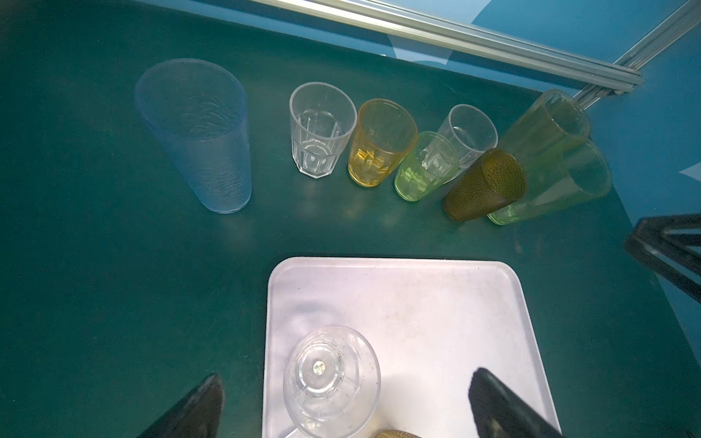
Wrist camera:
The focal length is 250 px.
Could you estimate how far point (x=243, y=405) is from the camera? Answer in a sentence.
Point (x=243, y=405) is at a depth of 25.6 centimetres.
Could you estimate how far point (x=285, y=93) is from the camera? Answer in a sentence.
Point (x=285, y=93) is at a depth of 40.1 centimetres.
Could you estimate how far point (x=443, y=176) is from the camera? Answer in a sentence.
Point (x=443, y=176) is at a depth of 33.8 centimetres.
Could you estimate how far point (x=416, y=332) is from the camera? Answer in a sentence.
Point (x=416, y=332) is at a depth of 32.7 centimetres.
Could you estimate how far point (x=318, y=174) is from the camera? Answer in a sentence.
Point (x=318, y=174) is at a depth of 36.0 centimetres.
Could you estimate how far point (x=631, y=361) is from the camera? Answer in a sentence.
Point (x=631, y=361) is at a depth of 40.8 centimetres.
